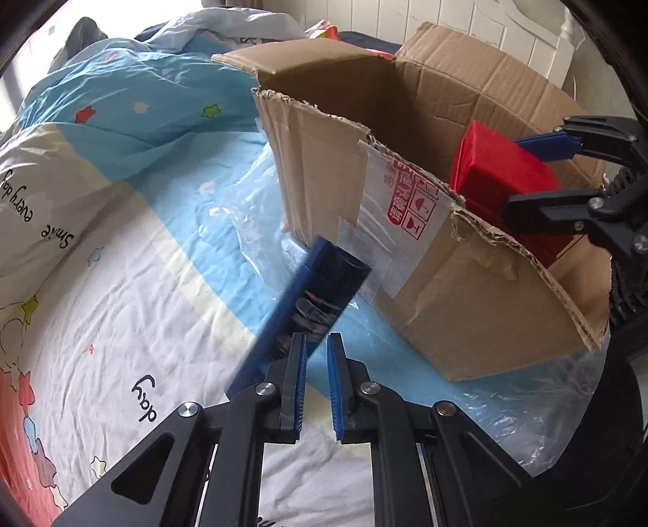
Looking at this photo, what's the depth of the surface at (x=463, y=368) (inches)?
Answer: 5.7 inches.
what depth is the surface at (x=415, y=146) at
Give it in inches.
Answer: 9.0 inches.
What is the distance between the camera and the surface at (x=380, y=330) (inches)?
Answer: 7.9 inches.
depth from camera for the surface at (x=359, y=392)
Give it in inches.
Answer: 3.0 inches.
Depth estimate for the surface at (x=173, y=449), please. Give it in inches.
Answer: 1.9 inches.
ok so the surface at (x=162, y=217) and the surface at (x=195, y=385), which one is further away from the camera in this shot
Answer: The surface at (x=162, y=217).
